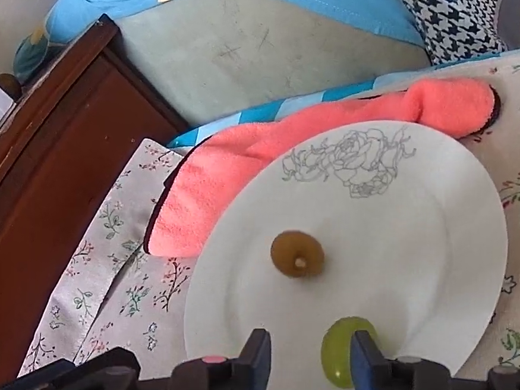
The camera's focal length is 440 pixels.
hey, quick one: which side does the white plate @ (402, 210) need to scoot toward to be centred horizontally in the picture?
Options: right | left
left
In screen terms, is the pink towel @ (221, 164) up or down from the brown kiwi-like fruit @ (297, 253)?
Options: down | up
up
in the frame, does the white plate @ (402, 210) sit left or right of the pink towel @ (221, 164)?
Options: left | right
right
